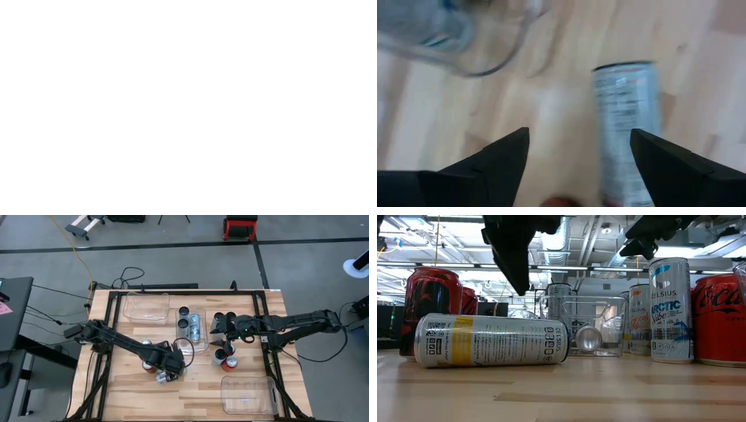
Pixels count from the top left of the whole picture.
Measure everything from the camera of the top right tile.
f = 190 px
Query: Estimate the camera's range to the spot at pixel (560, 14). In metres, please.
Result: It's roughly 0.207 metres from the lens.
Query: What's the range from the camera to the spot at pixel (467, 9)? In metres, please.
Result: 0.220 metres or so.
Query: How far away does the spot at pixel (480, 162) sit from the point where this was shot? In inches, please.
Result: About 2.6 inches from the camera.
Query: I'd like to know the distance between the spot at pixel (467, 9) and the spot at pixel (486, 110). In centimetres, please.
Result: About 12.3 centimetres.
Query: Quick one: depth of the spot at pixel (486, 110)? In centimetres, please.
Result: I'd estimate 22.3 centimetres.
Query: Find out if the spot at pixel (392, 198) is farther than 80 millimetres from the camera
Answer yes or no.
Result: No
